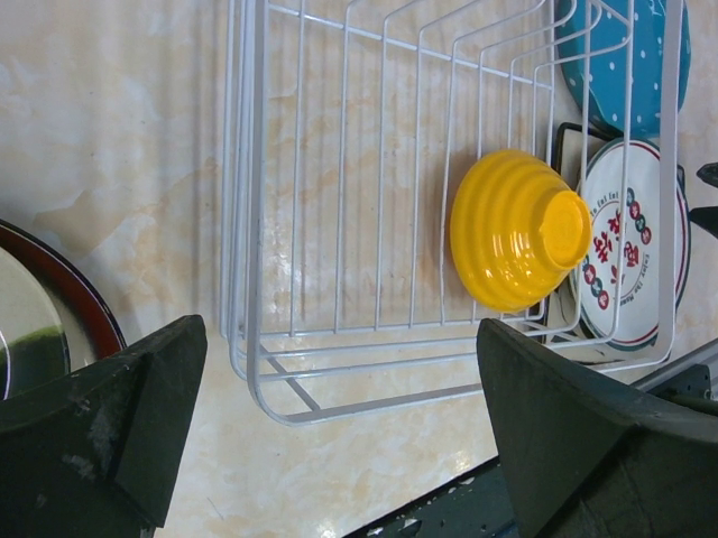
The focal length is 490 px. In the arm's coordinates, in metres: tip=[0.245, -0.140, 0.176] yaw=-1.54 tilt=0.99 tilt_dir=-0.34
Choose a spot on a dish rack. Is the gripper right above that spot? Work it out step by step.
Dish rack: pixel (380, 89)
Where the gripper would land: (206, 306)
Error right in the image ~ 0.120 m
Error up in the image ~ 0.153 m
Image right, in the arm's axes = (cos(yaw), sin(yaw)) = (cos(-1.54), sin(-1.54)) = (0.031, -1.000)
Image up, in the arm's axes = (-sin(yaw), cos(yaw)) = (1.000, 0.031)
Move = error right * image right + error up * image up = 0.120 * (0.031, -1.000) + 0.153 * (1.000, 0.031) = (0.157, -0.115) m
Target = tip + move = (0.245, -0.140) + (0.157, -0.115) = (0.402, -0.255) m
Distance to move = sqrt(0.157**2 + (-0.115)**2) = 0.195 m
Lined up (within 0.02 m)? 0.195 >= 0.02, so no
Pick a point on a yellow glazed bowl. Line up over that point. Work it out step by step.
Yellow glazed bowl: pixel (519, 224)
Where the gripper would land: (206, 306)
Error right in the image ~ 0.188 m
Error up in the image ~ 0.053 m
Image right, in the arm's axes = (cos(yaw), sin(yaw)) = (cos(-1.54), sin(-1.54)) = (0.031, -1.000)
Image up, in the arm's axes = (-sin(yaw), cos(yaw)) = (1.000, 0.031)
Move = error right * image right + error up * image up = 0.188 * (0.031, -1.000) + 0.053 * (1.000, 0.031) = (0.059, -0.186) m
Target = tip + move = (0.245, -0.140) + (0.059, -0.186) = (0.304, -0.326) m
Distance to move = sqrt(0.059**2 + (-0.186)**2) = 0.195 m
Lined up to begin with (within 0.02 m)? 0.195 >= 0.02, so no
